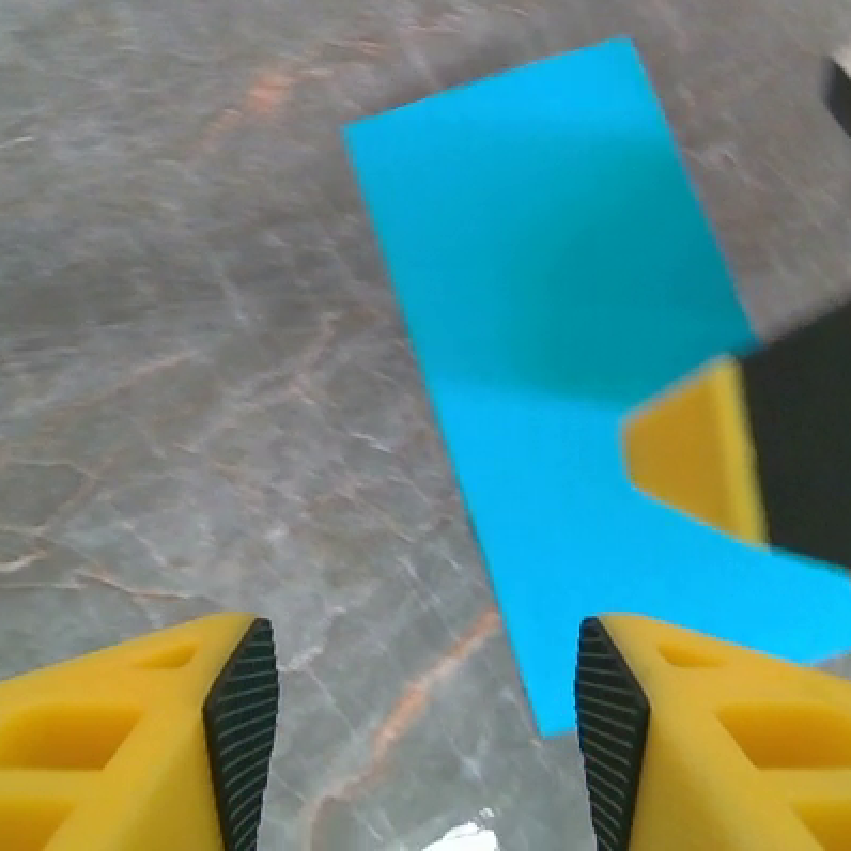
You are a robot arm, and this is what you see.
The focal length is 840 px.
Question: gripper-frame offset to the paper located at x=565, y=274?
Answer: right by 4.6 cm / down by 3.0 cm / forward by 19.2 cm

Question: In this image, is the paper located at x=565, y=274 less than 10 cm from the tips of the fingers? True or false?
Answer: false

